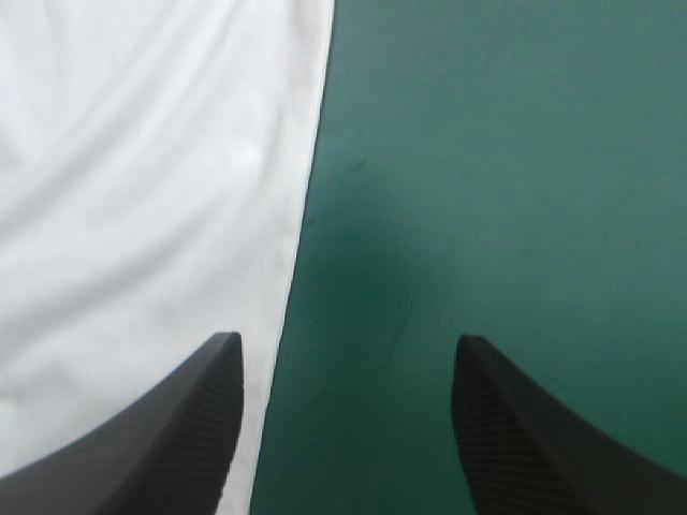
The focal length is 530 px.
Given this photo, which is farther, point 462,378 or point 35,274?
point 35,274

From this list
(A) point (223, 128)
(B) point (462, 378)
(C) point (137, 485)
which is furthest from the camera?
(A) point (223, 128)

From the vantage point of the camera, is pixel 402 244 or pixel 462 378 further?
pixel 402 244

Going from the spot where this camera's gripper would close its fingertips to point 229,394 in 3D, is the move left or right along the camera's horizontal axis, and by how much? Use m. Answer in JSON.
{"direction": "left", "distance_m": 0.024}

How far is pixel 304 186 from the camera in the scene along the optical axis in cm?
23.4

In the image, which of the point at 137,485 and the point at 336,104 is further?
the point at 336,104

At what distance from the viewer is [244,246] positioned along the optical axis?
0.781 ft

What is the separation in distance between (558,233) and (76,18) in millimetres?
226

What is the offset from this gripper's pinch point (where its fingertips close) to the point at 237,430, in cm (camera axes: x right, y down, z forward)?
(-2.4, 1.2, -0.5)

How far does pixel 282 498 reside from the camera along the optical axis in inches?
9.90

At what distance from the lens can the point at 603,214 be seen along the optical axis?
0.769 feet

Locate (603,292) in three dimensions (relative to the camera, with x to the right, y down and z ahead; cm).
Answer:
(11.7, 2.7, 23.9)

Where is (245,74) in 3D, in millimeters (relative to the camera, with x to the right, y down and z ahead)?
(-42, -68, 228)

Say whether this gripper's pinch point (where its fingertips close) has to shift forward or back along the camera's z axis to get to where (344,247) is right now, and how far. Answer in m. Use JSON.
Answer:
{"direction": "forward", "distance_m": 0.118}

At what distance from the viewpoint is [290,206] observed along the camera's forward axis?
235mm

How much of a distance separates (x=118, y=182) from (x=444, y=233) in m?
0.146

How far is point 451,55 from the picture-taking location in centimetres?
23.6

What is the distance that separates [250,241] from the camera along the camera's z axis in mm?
238

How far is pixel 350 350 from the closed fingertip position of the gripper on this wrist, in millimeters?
123

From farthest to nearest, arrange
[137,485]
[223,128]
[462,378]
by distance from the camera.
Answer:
[223,128] → [462,378] → [137,485]

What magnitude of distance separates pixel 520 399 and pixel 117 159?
0.201 m

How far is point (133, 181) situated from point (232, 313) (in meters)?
0.073

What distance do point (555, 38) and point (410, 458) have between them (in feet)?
0.659

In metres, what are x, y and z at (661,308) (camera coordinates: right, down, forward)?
(0.143, 0.034, 0.240)

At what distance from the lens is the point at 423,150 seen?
237 millimetres

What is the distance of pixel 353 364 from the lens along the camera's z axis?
9.63 inches

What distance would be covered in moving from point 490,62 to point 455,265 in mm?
91
